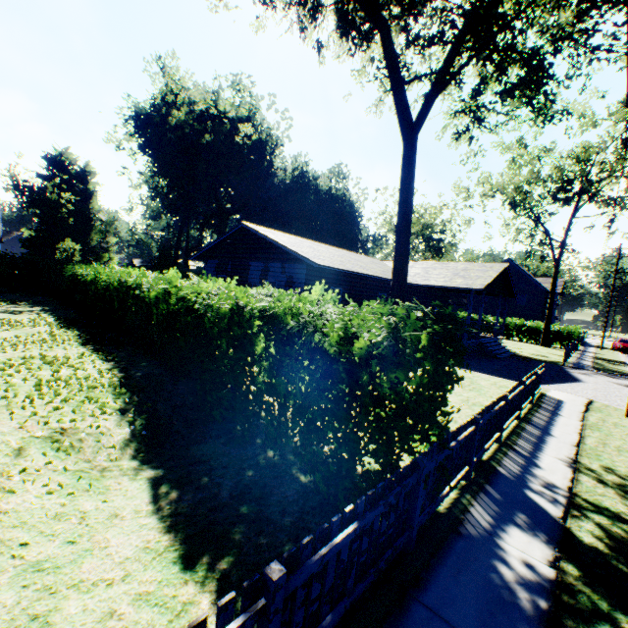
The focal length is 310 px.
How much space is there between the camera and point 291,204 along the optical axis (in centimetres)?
5188

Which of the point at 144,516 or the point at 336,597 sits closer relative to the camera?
the point at 336,597

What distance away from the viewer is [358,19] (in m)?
16.0

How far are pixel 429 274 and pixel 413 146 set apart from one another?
13.0m

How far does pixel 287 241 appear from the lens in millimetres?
17578

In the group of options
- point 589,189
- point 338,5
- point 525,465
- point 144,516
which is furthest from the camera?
point 589,189

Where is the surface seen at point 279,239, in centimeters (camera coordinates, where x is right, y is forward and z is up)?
(-188, 1698, 401)

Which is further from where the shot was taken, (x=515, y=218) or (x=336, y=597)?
(x=515, y=218)

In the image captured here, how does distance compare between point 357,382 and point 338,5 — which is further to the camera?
point 338,5

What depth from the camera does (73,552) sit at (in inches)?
143

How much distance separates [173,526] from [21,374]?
16.9 feet

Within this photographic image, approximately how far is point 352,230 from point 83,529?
55.1 m

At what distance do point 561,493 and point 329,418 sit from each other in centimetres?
487

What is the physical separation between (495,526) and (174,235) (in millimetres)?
81407

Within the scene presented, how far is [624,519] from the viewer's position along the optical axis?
5.24 meters

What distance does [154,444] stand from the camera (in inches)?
230

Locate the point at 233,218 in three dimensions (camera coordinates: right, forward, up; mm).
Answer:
(-15678, 60812, 18529)

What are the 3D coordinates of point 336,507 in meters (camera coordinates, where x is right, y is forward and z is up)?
(0.34, 4.88, -3.01)

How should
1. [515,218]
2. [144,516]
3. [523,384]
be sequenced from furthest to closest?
[515,218] > [523,384] > [144,516]

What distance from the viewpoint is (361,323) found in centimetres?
445

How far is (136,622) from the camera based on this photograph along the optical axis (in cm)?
298

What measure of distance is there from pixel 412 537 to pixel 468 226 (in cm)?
3605

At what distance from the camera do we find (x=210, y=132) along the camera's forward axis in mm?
45875
